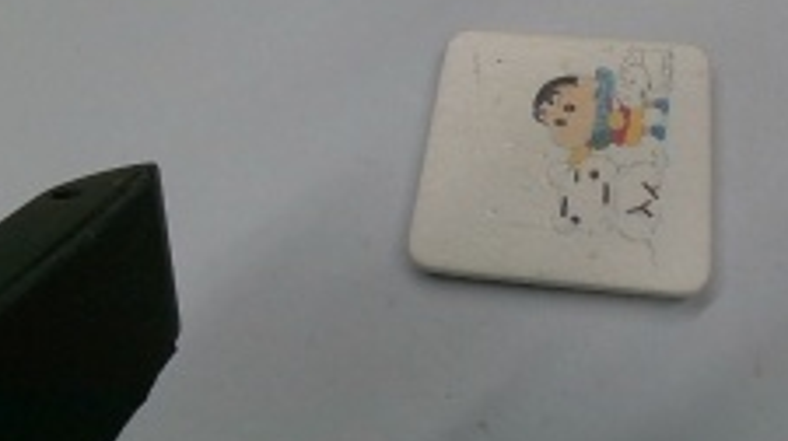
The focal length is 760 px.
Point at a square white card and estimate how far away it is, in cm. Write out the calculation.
Pixel: (565, 176)
Edges: (428, 150), (707, 172)
Span in the image = sqrt((707 - 428)^2 + (172 - 150)^2) = 280 px
Physical span ≈ 5.9 cm
Depth = focal length * physical span / span in the image = 760 * 5.9 / 280 = 16.0 cm
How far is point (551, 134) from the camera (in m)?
0.164
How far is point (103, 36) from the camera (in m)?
0.188
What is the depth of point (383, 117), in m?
0.172
